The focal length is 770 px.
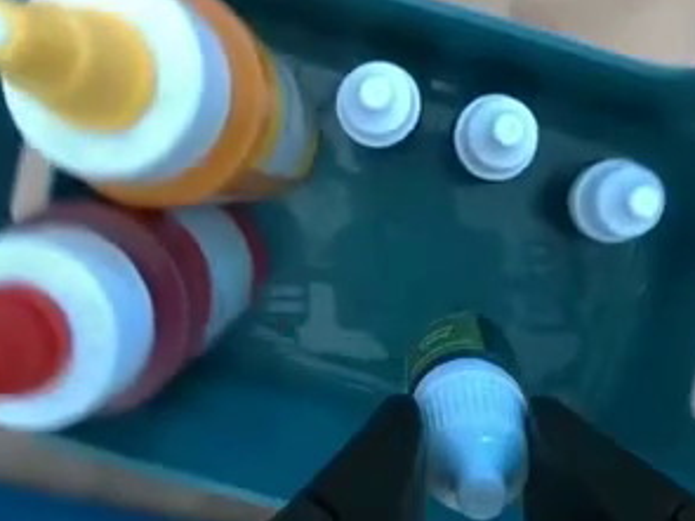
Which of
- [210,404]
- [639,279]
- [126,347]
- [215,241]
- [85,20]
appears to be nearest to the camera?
[85,20]

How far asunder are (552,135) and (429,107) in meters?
0.032

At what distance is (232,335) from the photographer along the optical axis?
0.654 ft

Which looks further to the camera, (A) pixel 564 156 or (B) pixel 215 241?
(A) pixel 564 156

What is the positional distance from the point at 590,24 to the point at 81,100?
14.0 centimetres

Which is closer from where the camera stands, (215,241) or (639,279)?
(215,241)

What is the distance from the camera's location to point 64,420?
0.109 metres

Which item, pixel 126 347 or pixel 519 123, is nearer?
pixel 126 347

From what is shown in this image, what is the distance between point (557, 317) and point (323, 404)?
0.065 meters

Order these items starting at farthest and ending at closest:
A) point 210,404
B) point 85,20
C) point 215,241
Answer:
point 210,404
point 215,241
point 85,20

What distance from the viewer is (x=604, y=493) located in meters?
0.072

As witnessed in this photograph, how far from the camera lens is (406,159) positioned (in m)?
0.194

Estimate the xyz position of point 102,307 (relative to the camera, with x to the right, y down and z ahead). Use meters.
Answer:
(-0.034, 0.007, 0.107)

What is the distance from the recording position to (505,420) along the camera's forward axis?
0.319 ft

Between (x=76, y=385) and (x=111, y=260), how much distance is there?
0.018m

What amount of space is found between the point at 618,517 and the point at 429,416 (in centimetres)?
3.7

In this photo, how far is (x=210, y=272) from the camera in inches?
5.60

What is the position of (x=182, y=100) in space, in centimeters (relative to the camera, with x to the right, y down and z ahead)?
(-2.1, -2.1, 10.2)

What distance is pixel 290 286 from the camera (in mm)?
200

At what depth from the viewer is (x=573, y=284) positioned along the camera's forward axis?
0.640 feet

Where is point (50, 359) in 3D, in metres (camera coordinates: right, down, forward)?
(-0.039, 0.013, 0.103)

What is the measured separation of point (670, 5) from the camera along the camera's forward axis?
7.44 inches

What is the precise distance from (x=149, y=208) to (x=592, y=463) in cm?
8.2
